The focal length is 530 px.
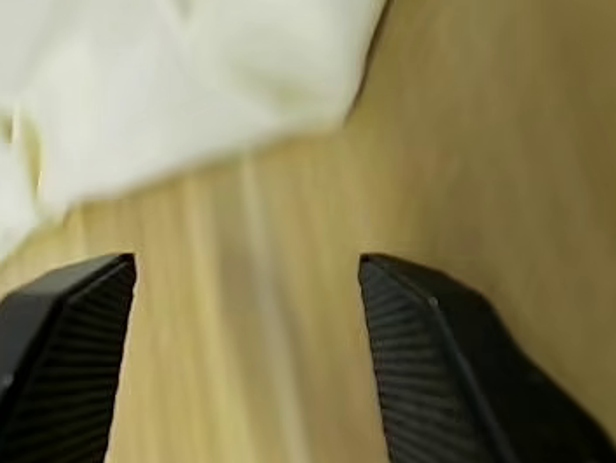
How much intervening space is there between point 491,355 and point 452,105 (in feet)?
0.174

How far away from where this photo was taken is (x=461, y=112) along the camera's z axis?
0.333 feet

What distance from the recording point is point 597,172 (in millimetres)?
89

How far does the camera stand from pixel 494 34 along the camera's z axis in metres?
0.097

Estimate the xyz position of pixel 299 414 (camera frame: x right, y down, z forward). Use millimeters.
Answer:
(-2, 43, 126)

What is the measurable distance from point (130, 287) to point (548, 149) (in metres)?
0.076

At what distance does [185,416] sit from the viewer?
152 mm

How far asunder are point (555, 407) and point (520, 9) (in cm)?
6.7

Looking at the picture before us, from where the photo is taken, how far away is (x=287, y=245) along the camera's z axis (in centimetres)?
12.9

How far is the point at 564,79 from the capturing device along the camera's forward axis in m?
0.091

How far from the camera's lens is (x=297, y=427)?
127mm

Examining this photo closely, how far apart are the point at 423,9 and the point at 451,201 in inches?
1.49

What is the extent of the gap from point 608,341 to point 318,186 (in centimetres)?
6.1

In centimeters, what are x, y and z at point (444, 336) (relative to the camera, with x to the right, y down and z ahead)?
(1.6, 1.3, 6.8)

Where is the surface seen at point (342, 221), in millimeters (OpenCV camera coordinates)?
(7, -2, 118)

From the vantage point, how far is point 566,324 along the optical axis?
9.3 cm

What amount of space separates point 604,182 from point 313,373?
70mm

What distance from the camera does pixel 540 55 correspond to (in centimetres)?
9.3
